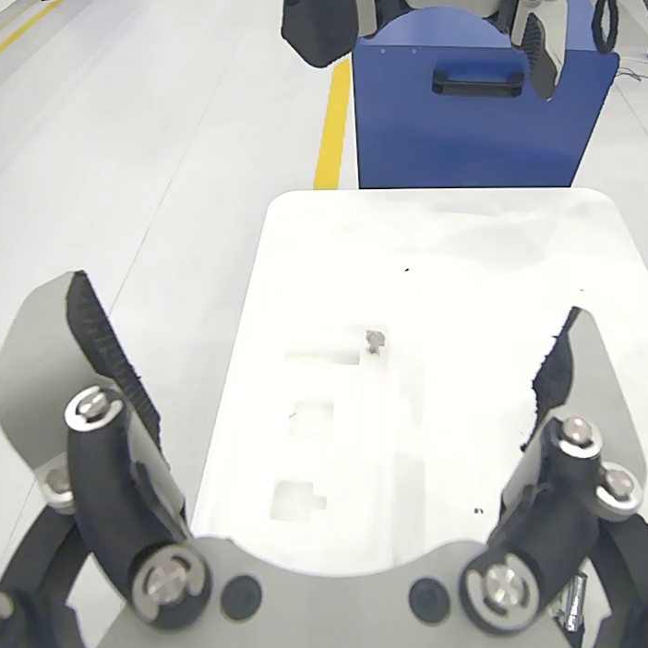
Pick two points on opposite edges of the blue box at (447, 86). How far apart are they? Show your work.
True span ≈ 40.7 cm
Opposite edges: (354, 91), (613, 79)
Span in pixels = √((613 − 354)² + (91 − 79)²) = 259 px
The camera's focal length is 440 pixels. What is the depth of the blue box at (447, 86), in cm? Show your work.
Distance from the camera = focal length × true span / span in pixels = 440 × 40.7 / 259 = 69.1 cm
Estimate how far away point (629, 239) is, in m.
0.682
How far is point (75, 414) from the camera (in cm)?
7.8
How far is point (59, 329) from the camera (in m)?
0.091
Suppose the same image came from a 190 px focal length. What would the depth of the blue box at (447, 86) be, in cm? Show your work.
Distance from the camera = focal length × true span / span in pixels = 190 × 40.7 / 259 = 29.9 cm
